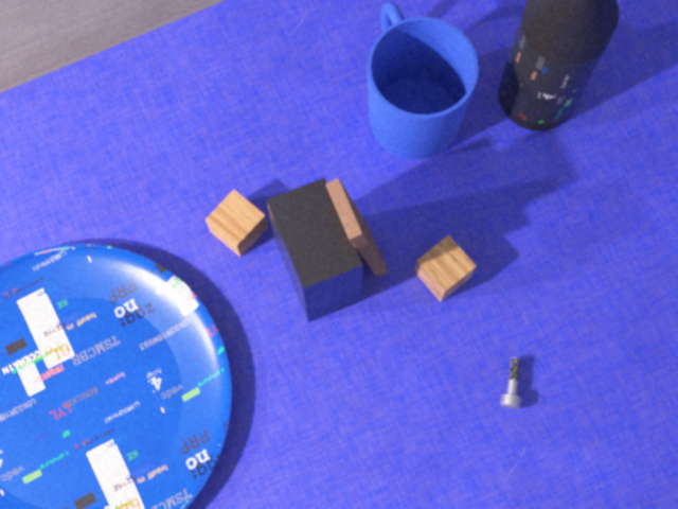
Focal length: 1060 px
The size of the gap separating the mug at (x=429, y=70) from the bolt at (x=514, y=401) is 17 cm.
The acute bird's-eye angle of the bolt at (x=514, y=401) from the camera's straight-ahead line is 10 deg.
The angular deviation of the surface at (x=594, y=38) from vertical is 25 deg.
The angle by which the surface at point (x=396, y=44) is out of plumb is 2 deg.
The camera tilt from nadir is 16 deg.
